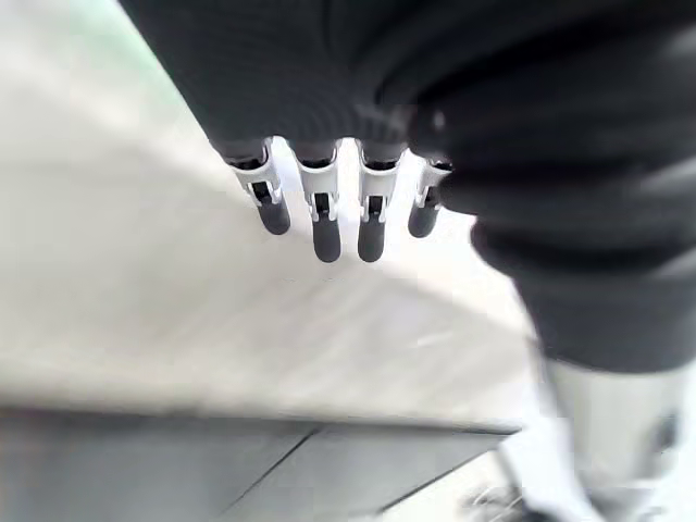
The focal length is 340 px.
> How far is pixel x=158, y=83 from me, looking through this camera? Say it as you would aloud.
fifteen centimetres
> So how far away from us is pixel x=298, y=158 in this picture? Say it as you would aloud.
eleven centimetres
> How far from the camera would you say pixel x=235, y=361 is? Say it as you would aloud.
twenty-nine centimetres
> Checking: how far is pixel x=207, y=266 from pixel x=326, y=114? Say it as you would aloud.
seventeen centimetres
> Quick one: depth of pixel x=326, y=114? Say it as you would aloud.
eight centimetres
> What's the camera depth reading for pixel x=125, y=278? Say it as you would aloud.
twenty centimetres
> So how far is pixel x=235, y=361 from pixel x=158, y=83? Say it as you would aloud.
twenty-one centimetres
